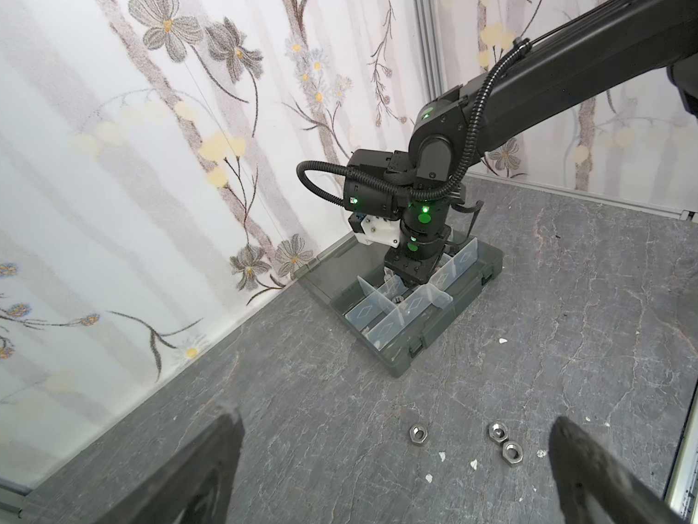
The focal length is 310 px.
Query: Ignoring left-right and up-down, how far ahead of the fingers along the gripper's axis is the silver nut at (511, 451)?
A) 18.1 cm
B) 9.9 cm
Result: A
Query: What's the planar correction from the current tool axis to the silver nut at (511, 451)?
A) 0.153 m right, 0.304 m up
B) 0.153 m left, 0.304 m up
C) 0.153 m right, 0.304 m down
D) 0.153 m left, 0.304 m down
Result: C
